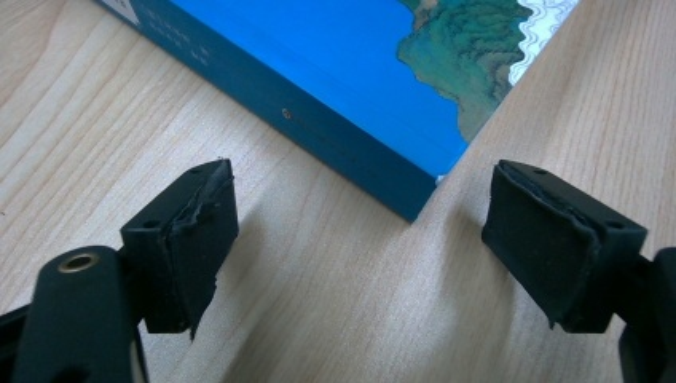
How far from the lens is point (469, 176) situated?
109mm

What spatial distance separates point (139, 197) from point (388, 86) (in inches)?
3.19

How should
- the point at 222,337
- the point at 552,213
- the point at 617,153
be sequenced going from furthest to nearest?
1. the point at 617,153
2. the point at 222,337
3. the point at 552,213

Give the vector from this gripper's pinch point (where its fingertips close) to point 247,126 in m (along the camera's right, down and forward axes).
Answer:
(-0.041, -0.028, 0.004)

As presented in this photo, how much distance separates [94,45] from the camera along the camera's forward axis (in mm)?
133

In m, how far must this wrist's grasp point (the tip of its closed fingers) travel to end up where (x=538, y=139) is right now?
0.062

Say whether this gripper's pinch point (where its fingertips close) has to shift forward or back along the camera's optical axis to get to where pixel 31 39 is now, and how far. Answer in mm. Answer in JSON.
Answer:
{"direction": "forward", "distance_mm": 21}

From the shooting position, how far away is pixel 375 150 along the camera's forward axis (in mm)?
85

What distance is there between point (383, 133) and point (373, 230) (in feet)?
0.106

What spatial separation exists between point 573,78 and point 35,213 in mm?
186

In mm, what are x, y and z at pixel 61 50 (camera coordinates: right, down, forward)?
(-106, -54, 131)

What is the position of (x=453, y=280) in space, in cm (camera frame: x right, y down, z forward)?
(3.2, 2.5, 9.5)

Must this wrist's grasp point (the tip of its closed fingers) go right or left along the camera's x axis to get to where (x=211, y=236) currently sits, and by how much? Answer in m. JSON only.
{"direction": "left", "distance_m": 0.038}

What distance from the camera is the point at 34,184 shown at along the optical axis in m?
0.107

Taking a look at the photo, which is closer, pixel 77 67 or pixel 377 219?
pixel 377 219

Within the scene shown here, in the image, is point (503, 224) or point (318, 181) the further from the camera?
point (318, 181)

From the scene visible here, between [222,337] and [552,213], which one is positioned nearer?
[552,213]

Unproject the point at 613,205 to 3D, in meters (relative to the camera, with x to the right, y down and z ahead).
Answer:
(0.085, 0.004, 0.105)

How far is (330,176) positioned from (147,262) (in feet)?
0.195

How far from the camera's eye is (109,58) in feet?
0.426

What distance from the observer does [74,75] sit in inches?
4.97

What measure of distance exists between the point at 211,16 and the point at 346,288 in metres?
0.085

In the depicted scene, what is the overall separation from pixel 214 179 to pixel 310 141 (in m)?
0.035

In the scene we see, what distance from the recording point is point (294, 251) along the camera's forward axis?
0.099 meters

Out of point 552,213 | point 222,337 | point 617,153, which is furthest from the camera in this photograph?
point 617,153

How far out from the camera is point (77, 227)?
10.1 centimetres

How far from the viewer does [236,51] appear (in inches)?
3.78
